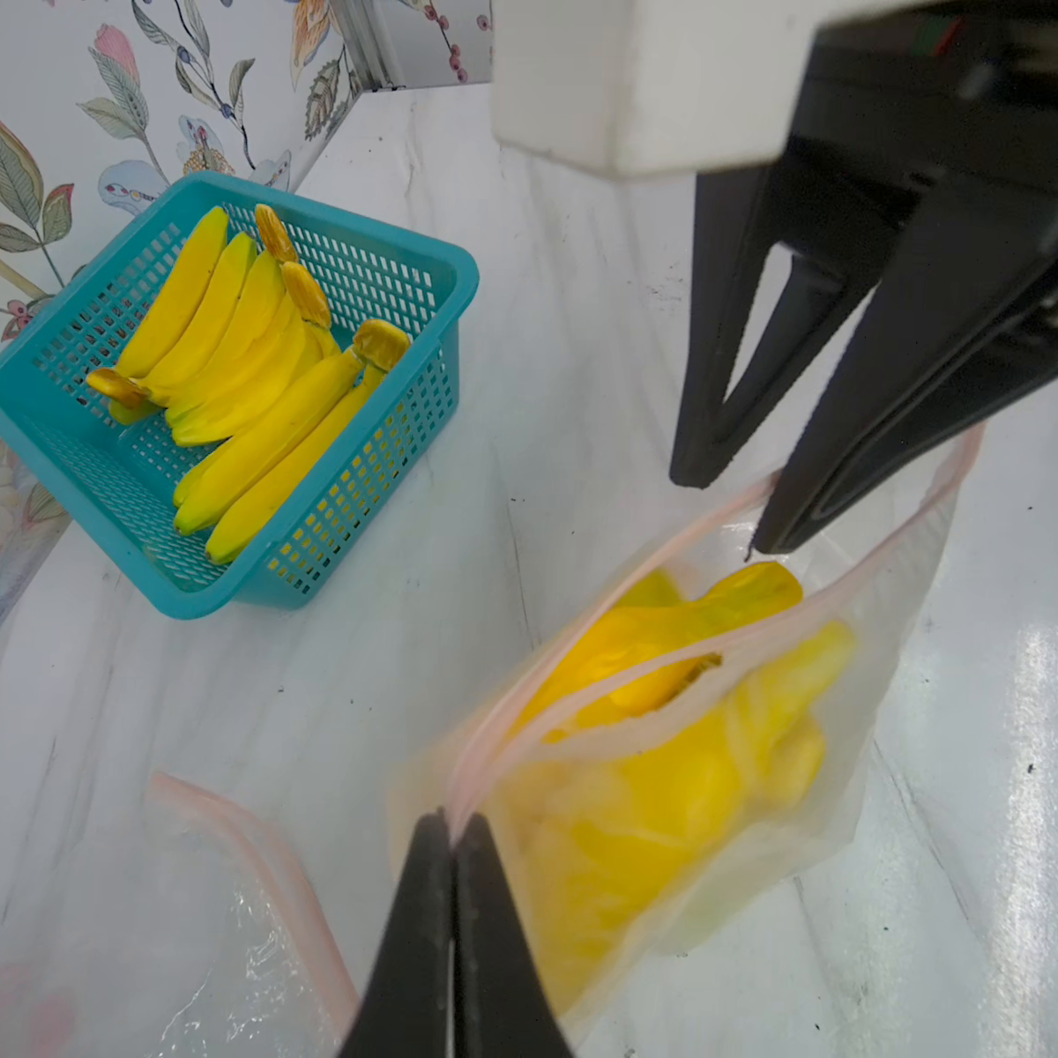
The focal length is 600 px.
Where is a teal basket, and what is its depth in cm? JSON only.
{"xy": [387, 273], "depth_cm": 41.5}
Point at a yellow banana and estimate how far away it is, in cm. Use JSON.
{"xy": [170, 314], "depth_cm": 49.3}
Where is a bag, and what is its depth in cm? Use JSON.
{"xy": [170, 953], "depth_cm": 32.7}
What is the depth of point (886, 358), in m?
0.109
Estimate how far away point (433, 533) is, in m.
0.402
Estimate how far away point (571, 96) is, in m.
0.063
